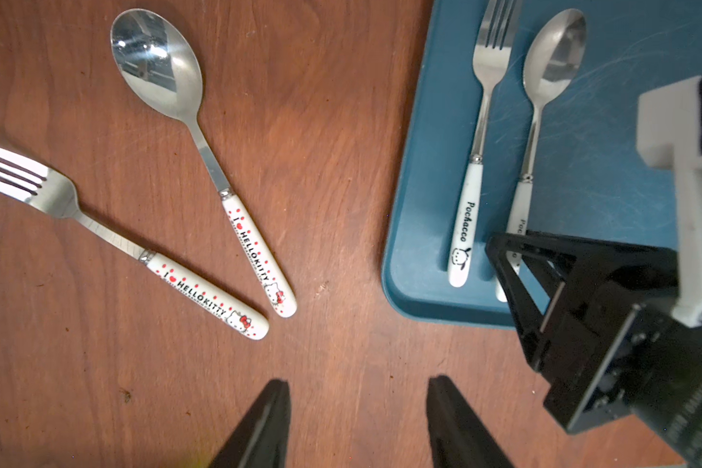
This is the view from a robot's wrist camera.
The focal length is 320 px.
**Which is safer from a crop that removes the bottom part of the photo, the steel fork at pixel (500, 18) or the Hello Kitty fork at pixel (12, 173)?**
The steel fork.

**Once the picture is rotated 180 degrees, which would have the smaller top-origin y pixel value, the Hello Kitty fork at pixel (12, 173) or the steel fork at pixel (500, 18)?**
The Hello Kitty fork.

**If you guide a person facing the camera toward the steel fork at pixel (500, 18) by clock directions, with 12 straight ahead, is it closer to 3 o'clock or 9 o'clock?**
9 o'clock.

**Within the frame, could more equal-width items be lined up side by side to the right of the steel fork at pixel (500, 18) than to its left?**
No.

**If the hand sits mid-frame, which side of it, right or left, has more room to spare because of the Hello Kitty fork at pixel (12, 173)?**
Right.

